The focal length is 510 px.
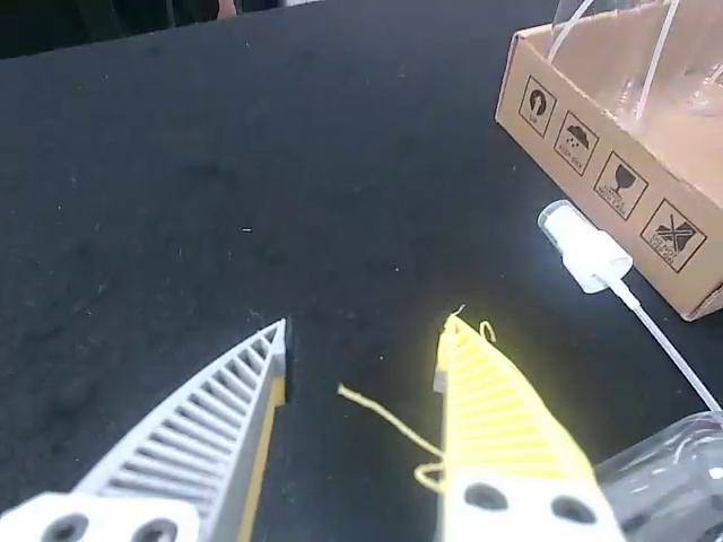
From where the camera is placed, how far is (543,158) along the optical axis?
28.7 cm

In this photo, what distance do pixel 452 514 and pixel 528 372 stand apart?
150 millimetres

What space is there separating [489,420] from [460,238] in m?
0.170

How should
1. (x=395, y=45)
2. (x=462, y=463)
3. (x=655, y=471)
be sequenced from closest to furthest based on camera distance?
(x=462, y=463), (x=655, y=471), (x=395, y=45)

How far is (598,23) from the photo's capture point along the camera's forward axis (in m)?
0.270

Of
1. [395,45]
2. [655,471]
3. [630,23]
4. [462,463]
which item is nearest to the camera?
[462,463]

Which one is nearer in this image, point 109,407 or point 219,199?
point 109,407

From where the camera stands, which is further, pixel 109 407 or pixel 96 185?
pixel 96 185

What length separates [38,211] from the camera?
277mm

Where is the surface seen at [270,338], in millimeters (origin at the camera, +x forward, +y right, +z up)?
(129, -20, -18)

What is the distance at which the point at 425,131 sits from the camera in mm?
316

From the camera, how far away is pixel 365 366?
21.5cm

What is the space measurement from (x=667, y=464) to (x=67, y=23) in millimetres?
782

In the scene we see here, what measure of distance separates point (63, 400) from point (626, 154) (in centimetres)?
26.4

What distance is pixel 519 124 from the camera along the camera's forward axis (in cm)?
29.9

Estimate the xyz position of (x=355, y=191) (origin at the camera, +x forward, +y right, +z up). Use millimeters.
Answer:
(283, 4, 41)

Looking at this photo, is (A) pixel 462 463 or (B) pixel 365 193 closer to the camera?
(A) pixel 462 463

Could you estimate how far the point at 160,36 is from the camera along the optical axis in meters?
0.392

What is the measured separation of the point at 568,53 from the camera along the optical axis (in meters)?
0.282

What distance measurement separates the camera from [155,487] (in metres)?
0.082

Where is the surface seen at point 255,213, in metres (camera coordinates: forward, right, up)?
(0.273, -0.049, 0.028)

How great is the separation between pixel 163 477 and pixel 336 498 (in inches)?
4.38

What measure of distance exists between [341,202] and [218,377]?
17.9 centimetres
